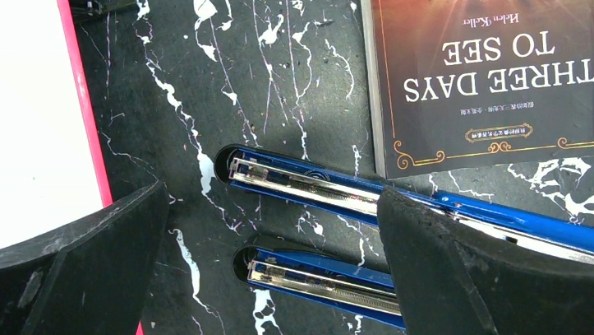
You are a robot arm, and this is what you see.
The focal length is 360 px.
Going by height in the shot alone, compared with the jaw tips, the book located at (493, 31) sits higher.
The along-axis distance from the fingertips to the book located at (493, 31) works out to 4.0 in.
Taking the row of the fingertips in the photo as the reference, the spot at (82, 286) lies below it.
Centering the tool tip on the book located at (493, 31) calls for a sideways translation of 5.1 in right.
